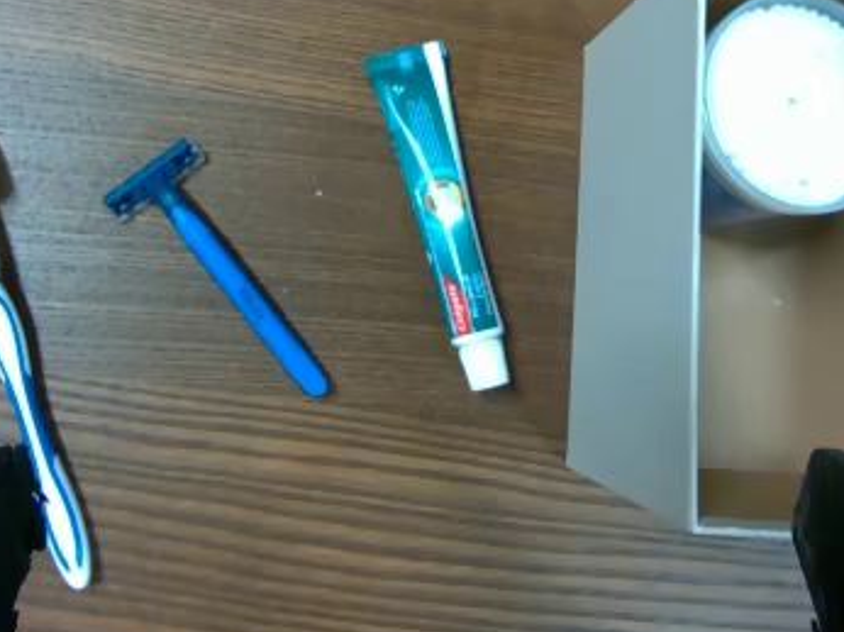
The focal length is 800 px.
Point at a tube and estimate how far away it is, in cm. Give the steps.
Position in the image: (406, 71)
Endpoints: (403, 49), (508, 382)
Size in pixels = √((508 - 403)² + (382 - 49)²) = 349 px
True size ≈ 14.3 cm
Depth = focal length × true size / size in pixels = 800 × 14.3 / 349 = 32.8 cm
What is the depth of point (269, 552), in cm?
30.5
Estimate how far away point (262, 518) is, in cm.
30.7
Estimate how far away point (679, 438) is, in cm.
23.9
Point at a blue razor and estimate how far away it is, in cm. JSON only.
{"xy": [152, 184], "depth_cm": 30.5}
